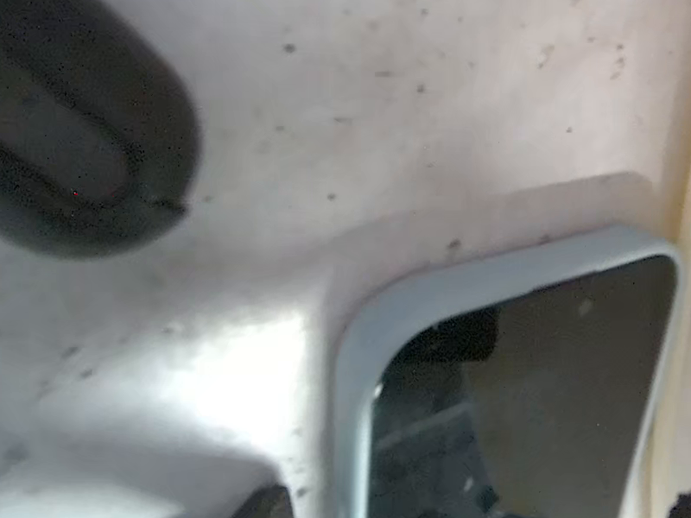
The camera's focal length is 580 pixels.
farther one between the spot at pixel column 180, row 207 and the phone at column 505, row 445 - The phone at column 505, row 445.
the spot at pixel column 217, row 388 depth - 3.6 in.
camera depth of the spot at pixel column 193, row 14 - 2.7 in.
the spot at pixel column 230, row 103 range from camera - 2.9 in.
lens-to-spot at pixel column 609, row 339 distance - 4.3 in.
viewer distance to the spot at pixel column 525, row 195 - 3.8 in.
